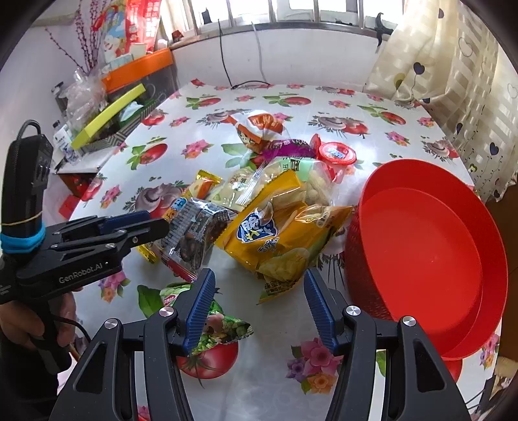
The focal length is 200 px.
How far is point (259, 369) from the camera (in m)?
0.119
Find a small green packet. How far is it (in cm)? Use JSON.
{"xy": [222, 328], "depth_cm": 11.5}
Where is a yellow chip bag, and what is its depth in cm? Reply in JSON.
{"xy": [275, 237], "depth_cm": 13.5}
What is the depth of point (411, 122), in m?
0.310
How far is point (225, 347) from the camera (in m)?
0.131
